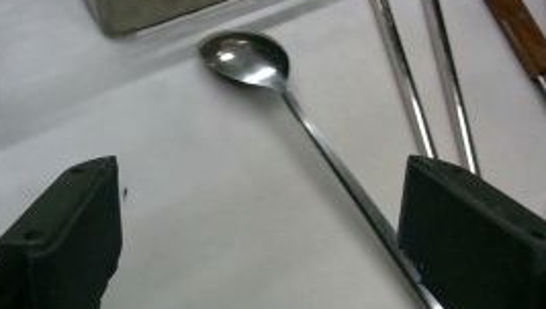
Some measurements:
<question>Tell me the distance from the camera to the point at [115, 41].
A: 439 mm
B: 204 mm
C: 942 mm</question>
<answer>B</answer>
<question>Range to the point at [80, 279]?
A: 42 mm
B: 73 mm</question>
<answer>B</answer>
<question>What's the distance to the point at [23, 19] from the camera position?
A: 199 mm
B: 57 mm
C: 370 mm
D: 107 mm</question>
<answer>A</answer>
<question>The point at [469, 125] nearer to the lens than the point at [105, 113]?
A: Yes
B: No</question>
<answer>B</answer>
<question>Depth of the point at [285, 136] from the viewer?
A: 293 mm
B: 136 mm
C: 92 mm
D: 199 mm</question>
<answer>D</answer>
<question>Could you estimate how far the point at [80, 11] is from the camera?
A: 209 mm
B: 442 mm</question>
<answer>A</answer>
